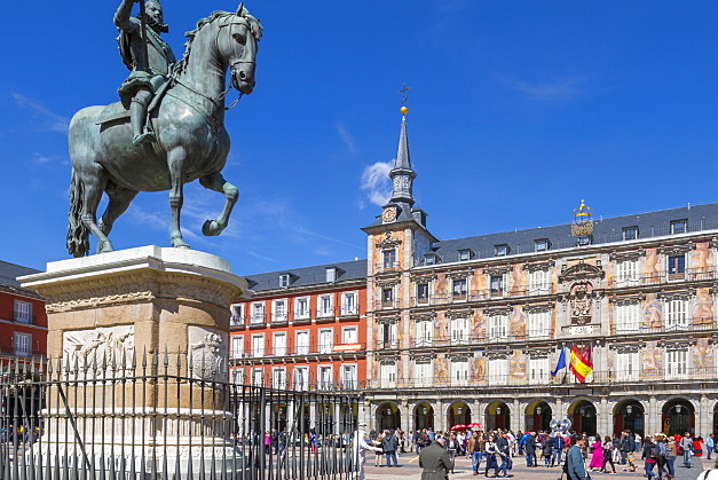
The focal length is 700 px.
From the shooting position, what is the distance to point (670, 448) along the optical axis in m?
21.6

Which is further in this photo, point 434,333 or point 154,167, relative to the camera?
point 434,333

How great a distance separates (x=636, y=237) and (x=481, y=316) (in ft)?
37.8

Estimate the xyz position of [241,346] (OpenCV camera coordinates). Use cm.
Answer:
(-980, 902, 5982)

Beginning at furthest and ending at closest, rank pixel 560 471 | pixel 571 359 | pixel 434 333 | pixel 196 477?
1. pixel 434 333
2. pixel 571 359
3. pixel 560 471
4. pixel 196 477

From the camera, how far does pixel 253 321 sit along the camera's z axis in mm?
58899

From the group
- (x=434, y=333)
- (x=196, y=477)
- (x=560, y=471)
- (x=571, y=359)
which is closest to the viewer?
(x=196, y=477)

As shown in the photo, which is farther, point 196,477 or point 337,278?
point 337,278

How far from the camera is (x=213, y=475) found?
7.29 m

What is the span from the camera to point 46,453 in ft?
28.3

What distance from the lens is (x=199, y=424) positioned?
26.6ft

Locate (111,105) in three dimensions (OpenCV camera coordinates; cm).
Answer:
(-313, -169, 953)

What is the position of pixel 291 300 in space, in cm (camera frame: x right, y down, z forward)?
(-530, 491, 5668)

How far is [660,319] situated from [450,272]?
1462 cm

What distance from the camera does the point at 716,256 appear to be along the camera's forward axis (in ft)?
132

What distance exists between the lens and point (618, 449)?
91.2ft

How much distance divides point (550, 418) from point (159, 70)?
4188 centimetres

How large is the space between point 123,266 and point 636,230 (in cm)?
4234

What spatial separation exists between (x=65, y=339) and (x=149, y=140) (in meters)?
2.66

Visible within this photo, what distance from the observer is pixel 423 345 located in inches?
1924

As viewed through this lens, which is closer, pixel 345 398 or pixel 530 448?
pixel 345 398

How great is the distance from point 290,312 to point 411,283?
37.7 feet

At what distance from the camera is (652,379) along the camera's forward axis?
133 ft
